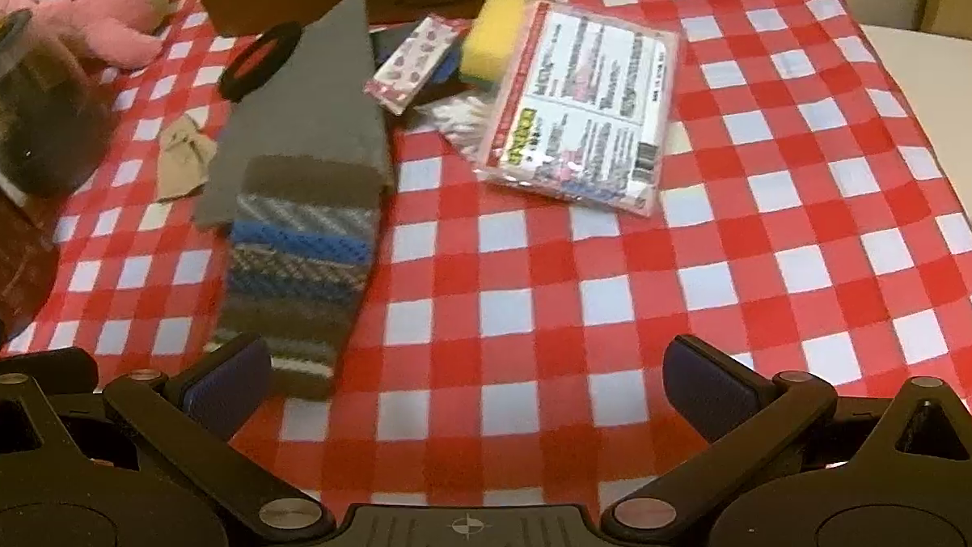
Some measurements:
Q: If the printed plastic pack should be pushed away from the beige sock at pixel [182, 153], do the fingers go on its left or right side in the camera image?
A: left
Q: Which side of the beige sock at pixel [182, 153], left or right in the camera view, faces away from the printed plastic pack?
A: left
